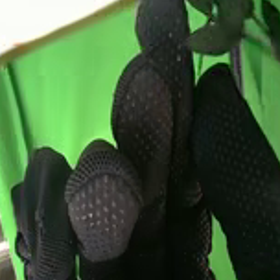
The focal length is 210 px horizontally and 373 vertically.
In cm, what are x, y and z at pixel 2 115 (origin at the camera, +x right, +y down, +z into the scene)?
(-77.7, -8.0, 112.6)

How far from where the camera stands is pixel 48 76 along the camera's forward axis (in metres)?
1.168

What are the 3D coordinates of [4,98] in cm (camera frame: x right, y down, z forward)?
(-76.4, -13.2, 112.7)

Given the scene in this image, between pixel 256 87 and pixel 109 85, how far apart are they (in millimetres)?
798

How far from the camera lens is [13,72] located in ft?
3.760

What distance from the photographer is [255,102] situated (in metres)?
1.174

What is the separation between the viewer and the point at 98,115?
3.933ft

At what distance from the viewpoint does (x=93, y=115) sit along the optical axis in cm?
119.8

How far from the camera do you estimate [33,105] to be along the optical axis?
1.172m

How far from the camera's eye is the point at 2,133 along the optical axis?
3.705ft

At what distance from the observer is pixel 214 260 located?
1.277 meters

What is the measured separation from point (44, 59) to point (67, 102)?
0.589 feet

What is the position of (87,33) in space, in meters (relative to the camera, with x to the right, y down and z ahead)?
(-0.291, -0.328, 1.151)

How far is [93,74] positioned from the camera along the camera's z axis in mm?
1175

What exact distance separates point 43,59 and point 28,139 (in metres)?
0.273
